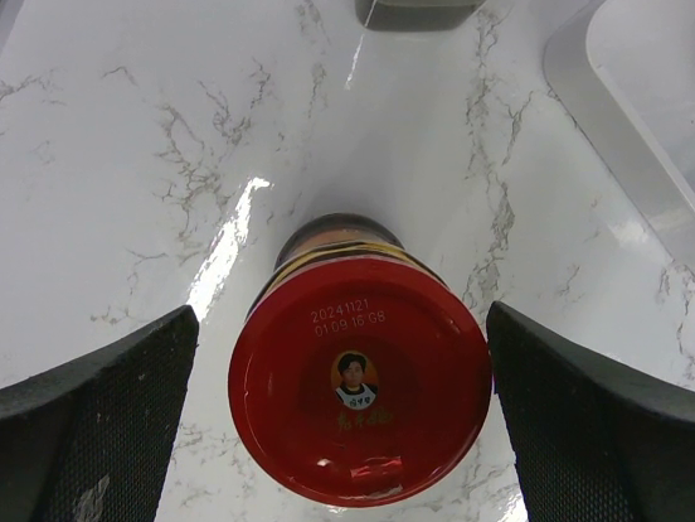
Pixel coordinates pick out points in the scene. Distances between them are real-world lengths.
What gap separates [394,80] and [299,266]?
0.14 meters

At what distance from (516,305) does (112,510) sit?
0.21m

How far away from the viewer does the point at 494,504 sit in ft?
0.93

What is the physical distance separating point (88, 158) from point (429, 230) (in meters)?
0.17

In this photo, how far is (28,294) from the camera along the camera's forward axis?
0.25 meters

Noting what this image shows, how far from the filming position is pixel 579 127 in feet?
0.81

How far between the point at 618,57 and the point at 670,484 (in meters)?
0.23

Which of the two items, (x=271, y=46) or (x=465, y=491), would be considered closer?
(x=271, y=46)

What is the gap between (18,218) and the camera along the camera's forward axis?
9.46 inches

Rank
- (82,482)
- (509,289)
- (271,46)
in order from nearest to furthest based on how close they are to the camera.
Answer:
(82,482)
(271,46)
(509,289)

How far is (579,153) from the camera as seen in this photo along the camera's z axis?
0.817 ft

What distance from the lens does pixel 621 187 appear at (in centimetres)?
25.3

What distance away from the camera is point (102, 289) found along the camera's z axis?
24.9 cm

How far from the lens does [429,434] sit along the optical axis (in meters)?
0.12

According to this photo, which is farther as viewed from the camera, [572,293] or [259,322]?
[572,293]

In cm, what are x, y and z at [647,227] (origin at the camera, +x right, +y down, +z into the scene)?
(15.8, -1.8, 25.8)

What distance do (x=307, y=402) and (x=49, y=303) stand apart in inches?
7.55

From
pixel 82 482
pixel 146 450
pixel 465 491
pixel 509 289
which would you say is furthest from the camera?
pixel 465 491

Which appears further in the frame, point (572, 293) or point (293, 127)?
point (572, 293)

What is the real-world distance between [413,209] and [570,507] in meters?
0.17

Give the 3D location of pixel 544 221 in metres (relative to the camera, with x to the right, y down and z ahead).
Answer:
(0.102, -0.021, 0.254)

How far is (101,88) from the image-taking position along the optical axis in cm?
23.2

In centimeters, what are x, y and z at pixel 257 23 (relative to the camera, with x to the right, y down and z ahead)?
(-4.3, -11.2, 23.0)
